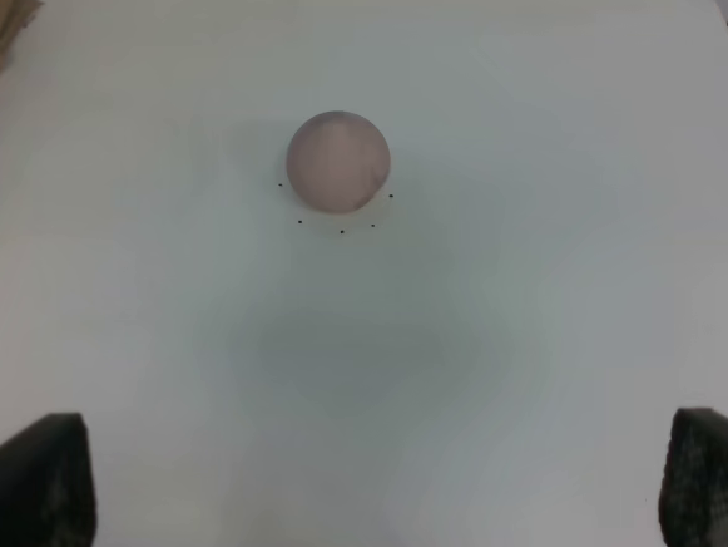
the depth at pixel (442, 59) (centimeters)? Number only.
63.0

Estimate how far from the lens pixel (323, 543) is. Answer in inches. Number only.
14.8

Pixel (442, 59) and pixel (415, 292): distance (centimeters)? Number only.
24.6

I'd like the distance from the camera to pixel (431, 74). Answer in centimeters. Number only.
61.8

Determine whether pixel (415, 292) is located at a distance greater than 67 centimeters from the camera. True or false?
False.

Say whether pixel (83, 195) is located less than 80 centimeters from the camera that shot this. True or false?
True.

